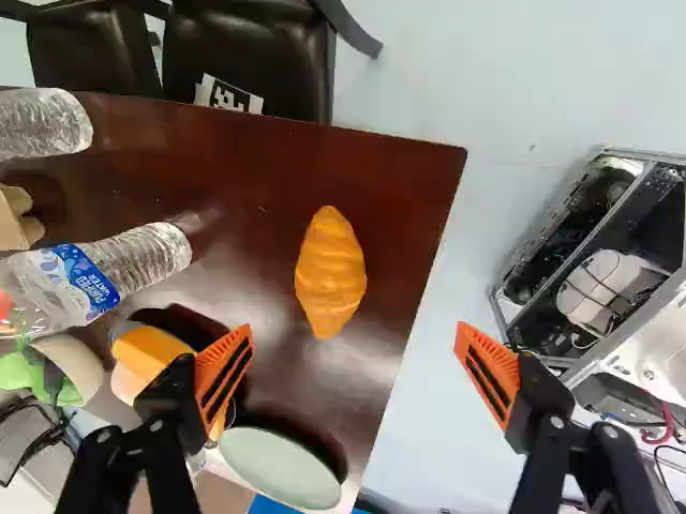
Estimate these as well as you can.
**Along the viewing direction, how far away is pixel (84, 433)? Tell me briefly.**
3438 mm from the camera.

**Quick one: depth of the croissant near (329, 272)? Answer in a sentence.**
It's about 228 mm away.

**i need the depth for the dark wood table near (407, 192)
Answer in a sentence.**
Its depth is about 220 mm.

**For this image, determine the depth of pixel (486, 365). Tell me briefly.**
Roughly 141 mm.

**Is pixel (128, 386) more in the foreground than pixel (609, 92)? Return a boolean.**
True

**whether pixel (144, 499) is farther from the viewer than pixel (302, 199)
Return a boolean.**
True

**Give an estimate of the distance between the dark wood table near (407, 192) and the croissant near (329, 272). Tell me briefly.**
About 97 mm, straight-line.

